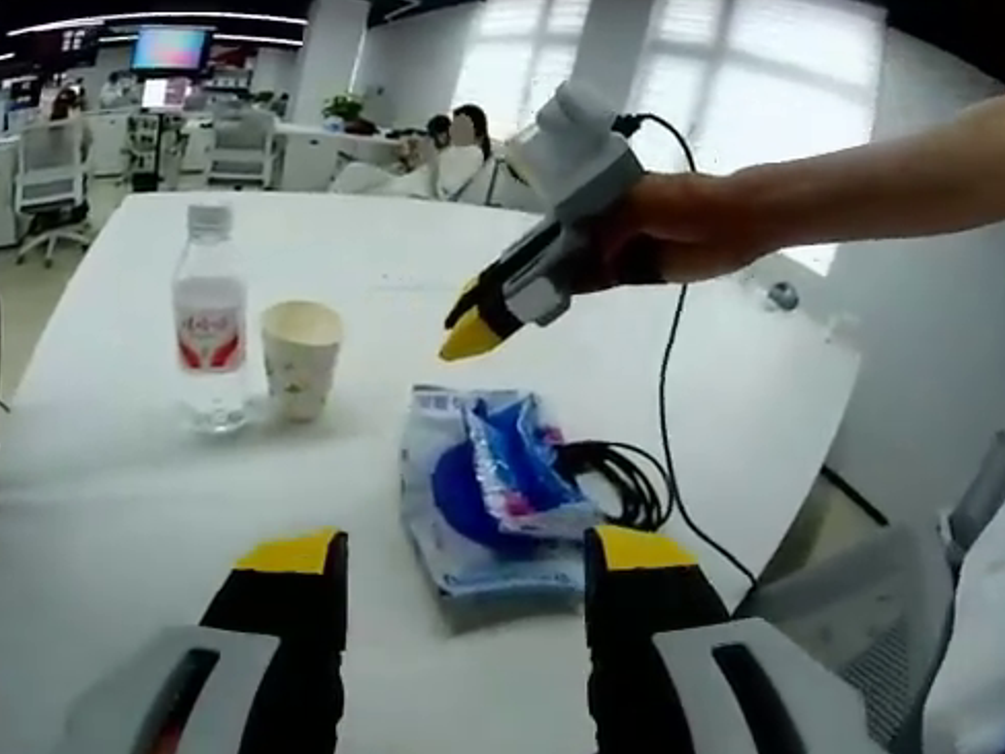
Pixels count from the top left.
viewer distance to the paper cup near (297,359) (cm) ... 30
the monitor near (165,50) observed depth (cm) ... 201
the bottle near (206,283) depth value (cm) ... 24
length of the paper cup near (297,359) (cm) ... 10
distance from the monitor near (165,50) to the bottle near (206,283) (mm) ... 3316
